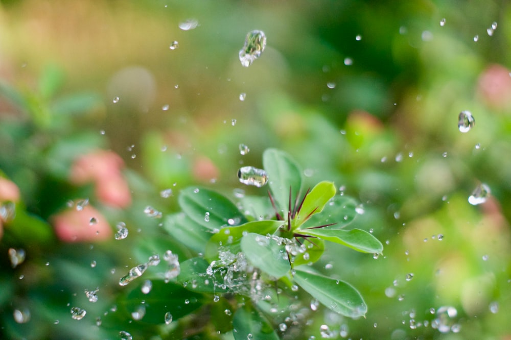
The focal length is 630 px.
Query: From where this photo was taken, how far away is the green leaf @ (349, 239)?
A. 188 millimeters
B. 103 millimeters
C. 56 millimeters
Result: A
